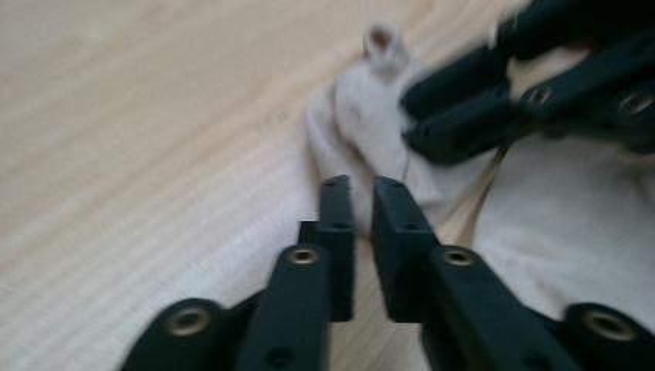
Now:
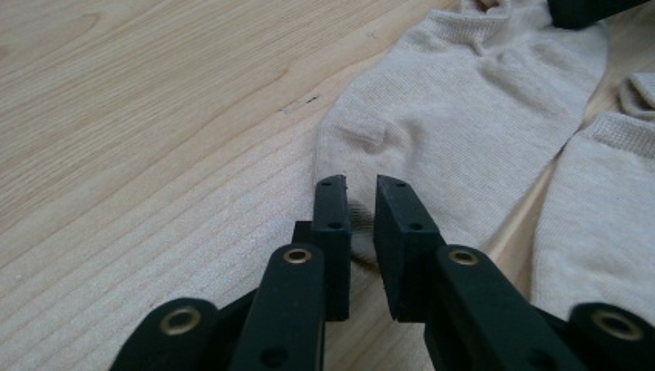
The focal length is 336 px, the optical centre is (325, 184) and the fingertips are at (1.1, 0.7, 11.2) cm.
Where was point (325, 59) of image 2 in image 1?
[294, 79]
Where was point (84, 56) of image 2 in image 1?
[67, 80]
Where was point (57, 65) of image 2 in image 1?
[42, 89]
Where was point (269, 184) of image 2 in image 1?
[244, 195]
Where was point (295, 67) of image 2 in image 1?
[267, 86]
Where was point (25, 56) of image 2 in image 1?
[10, 81]
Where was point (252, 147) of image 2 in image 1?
[228, 162]
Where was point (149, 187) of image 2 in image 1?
[131, 201]
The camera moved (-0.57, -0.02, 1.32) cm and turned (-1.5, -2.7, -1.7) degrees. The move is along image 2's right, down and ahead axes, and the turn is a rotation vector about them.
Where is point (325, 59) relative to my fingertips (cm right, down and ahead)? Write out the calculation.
In image 1: (294, 79)
Lens distortion: small
Without the rotation = (294, 79) rotated by (1.5, 2.7, 1.7) degrees = (313, 69)
Parallax in x = 313 − 325 = -12 px
Pixels from centre = 313 − 325 = -12 px
Depth = (focal length × move right − pixels from centre × move ahead) / parallax = (336 × (-0.57) − (-12) × 1.32) / (-12) = (-191.52 − (-15.84)) / (-12) = -175.68 / (-12) = 14.6 cm
Right of the camera = (x − centre x) × depth / focal length = (325 − 325) × 14.6 / 336 = 0.0 cm
Down from the camera = (y − centre y) × depth / focal length = (59 − 184) × 14.6 / 336 = -5.4 cm
Offset = (right, down, depth) − fingertips = (0.0, -5.4, 14.6) − (1.1, 0.7, 11.2) = (-1.1, -6.1, 3.4) cm
Between the fingers? no
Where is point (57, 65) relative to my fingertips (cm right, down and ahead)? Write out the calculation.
In image 1: (42, 89)
Lens distortion: small, but there's too little parallax to triangulate reliably
Estimated depth ≈ 14.8 cm
Right of the camera ≈ -12.0 cm
Down from the camera ≈ -5.3 cm
Offset = (right, down, depth) − fingertips = (-12.0, -5.3, 14.8) − (1.1, 0.7, 11.2) = (-13.1, -6.0, 3.6) cm
Between the fingers? no
